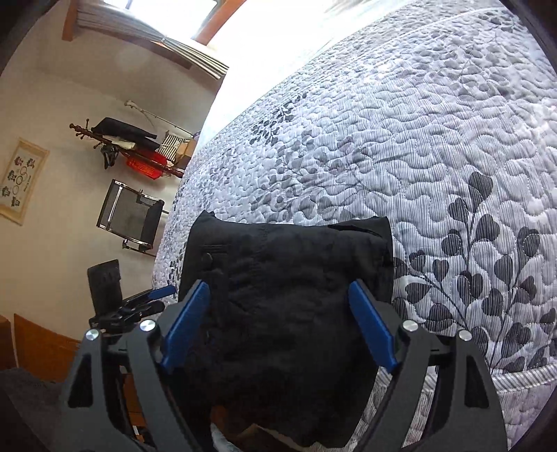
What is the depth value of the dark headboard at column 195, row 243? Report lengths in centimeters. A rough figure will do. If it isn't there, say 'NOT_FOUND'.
NOT_FOUND
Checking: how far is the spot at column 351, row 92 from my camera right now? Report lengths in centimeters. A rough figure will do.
About 26cm.
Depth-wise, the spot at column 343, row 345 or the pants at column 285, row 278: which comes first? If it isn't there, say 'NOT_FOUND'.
The spot at column 343, row 345.
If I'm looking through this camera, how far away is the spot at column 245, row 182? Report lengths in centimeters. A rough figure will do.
About 40cm.
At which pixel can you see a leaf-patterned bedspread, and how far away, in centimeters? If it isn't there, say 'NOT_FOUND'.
column 418, row 138, 16cm
